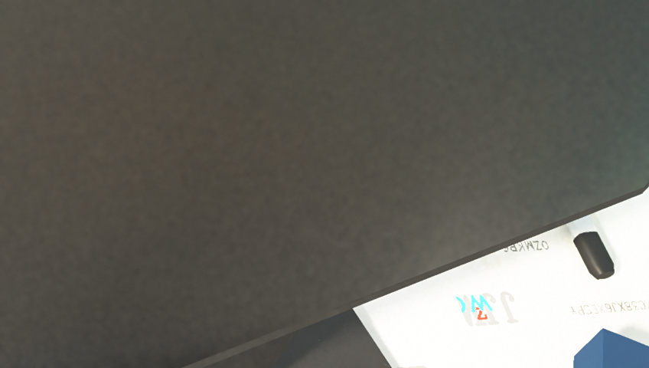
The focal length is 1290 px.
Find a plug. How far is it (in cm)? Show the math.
Pixel: (591, 248)
Opposite edges: (580, 254), (602, 243)
Size in the image = sqrt((602 - 580)^2 + (254 - 243)^2) = 25 px
Actual size ≈ 1.7 cm
Distance from the camera = focal length * actual size / size in the image = 1290 * 1.7 / 25 = 87.7 cm
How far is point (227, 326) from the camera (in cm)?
55.7
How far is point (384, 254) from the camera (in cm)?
59.5
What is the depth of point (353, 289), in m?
0.612
